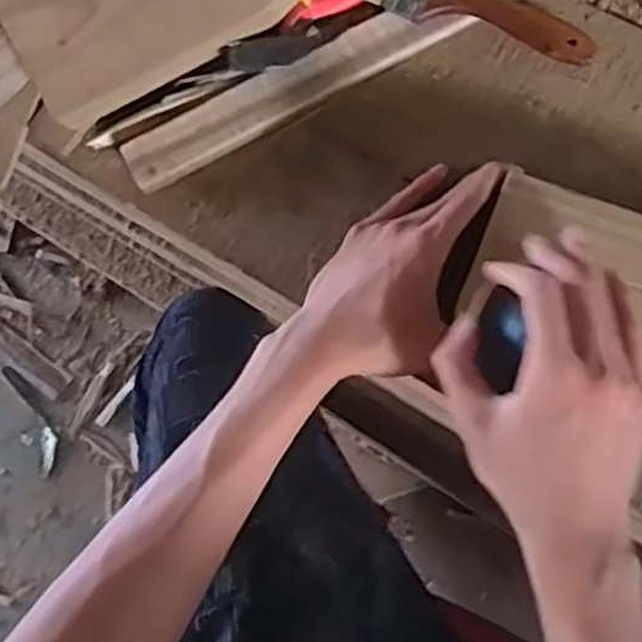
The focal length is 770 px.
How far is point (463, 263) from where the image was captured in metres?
0.47

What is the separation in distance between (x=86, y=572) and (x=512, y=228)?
288 mm

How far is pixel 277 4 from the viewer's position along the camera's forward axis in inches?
20.16

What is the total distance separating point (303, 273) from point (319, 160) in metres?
0.08

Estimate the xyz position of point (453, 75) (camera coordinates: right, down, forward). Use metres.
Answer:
(0.096, -0.178, 0.530)

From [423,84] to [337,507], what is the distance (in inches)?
12.64

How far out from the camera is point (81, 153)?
554mm

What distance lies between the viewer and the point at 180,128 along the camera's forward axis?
0.53m

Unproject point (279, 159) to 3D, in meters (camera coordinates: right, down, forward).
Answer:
(-0.027, -0.115, 0.535)

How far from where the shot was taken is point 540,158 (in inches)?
20.24

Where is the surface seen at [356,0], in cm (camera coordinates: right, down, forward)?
(2.6, -23.8, 54.1)

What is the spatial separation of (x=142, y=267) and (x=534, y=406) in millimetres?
633

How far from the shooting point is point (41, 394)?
1202 millimetres

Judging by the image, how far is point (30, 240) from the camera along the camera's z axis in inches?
48.87

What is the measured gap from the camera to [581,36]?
50.9cm

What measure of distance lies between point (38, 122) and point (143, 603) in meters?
0.32

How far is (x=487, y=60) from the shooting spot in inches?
20.97
